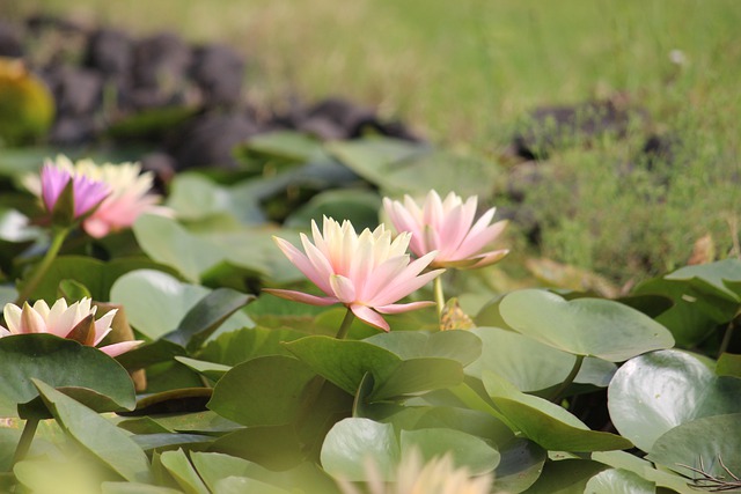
Prompt: How far should the jaws open to grab the flower stem at <43, 264>? Tell me briefly.
Response: The flower stem at <43, 264> measures 8 mm across.

Prompt: I'm trying to figure out if the pink petal at <301, 296> or the flower stem at <43, 264> is closer to the camera. Which? Use a full sentence.
Response: In the depth comparison of the pink petal at <301, 296> and the flower stem at <43, 264>, the closer one is the pink petal.

Prompt: how far the pink petal at <301, 296> from the flower stem at <43, 264>
Use a full sentence.
Response: Measured in 3D, the distance from the pink petal at <301, 296> to the flower stem at <43, 264> is 372 mm.

